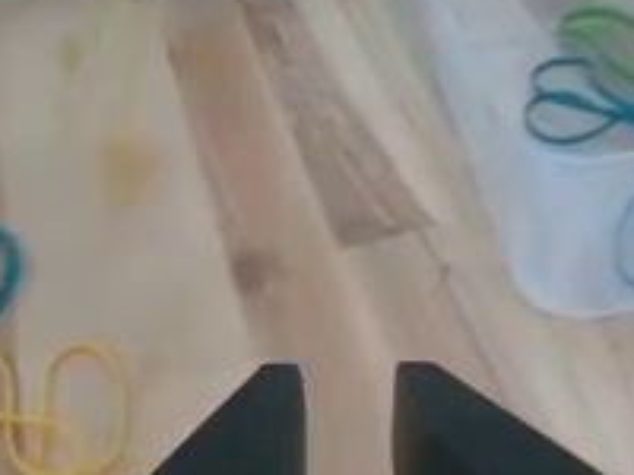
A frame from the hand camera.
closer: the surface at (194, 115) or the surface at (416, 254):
The surface at (416, 254).
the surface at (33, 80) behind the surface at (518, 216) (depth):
15.5 cm.
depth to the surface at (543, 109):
45.2 cm.
